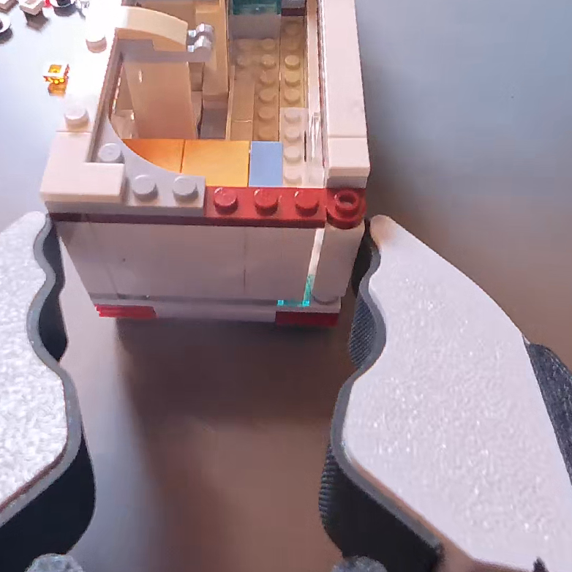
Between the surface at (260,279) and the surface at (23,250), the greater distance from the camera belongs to the surface at (260,279).
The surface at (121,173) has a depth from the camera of 11.2 cm.
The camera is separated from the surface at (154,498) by 14.9 cm.
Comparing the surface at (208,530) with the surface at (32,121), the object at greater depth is the surface at (32,121).
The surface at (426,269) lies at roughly 11.1 cm from the camera.
